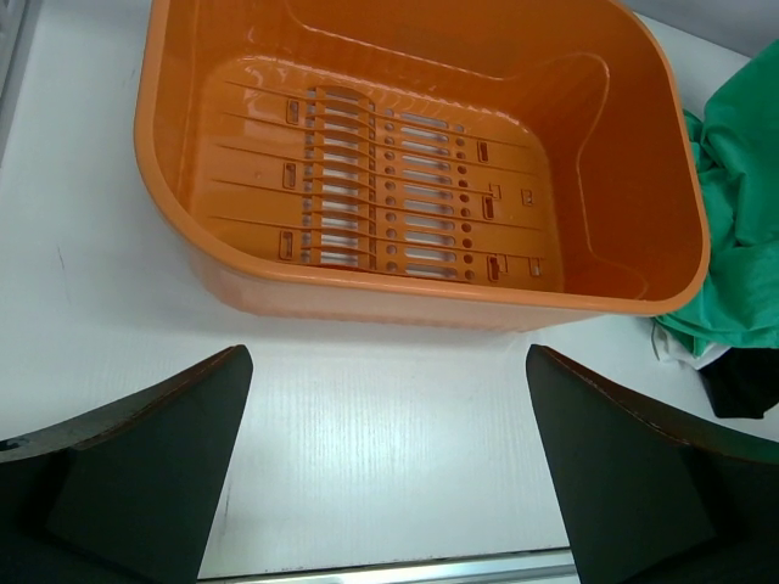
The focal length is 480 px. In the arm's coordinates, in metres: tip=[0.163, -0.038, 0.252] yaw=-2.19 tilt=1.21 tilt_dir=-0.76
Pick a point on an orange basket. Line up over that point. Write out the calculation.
Orange basket: at (453, 163)
Spot straight below the gripper: (287, 409)
Offset right in the picture: about 0.147 m
Offset up in the picture: about 0.241 m
Picture right, in the arm's axes = (cos(yaw), sin(yaw)) = (cos(-2.19), sin(-2.19)) = (-0.580, -0.814)
Picture up, in the arm's axes = (-sin(yaw), cos(yaw)) = (0.814, -0.580)
Move = offset right * picture right + offset up * picture up = 0.147 * (-0.580, -0.814) + 0.241 * (0.814, -0.580) = (0.111, -0.259) m
New position = tip + move = (0.163, -0.038) + (0.111, -0.259) = (0.274, -0.297) m
Length of the move = sqrt(0.111^2 + (-0.259)^2) = 0.282 m
Lined up already (within 0.02 m)? 0.282 >= 0.02, so no
